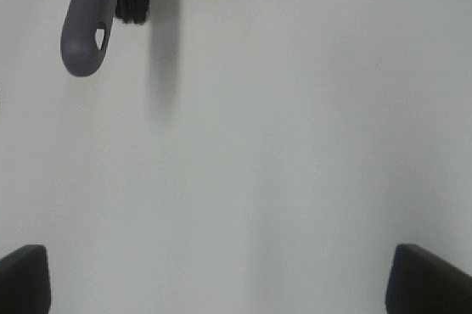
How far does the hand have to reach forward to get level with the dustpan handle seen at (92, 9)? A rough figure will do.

About 0.21 metres along the axis.

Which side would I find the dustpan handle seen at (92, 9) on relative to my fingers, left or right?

left

